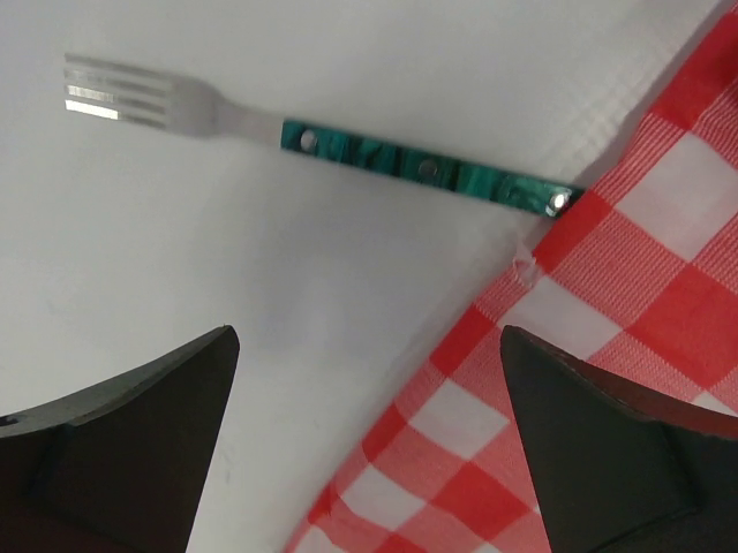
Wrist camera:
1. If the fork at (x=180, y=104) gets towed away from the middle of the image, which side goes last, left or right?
right
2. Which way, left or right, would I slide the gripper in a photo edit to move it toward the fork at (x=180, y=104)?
left
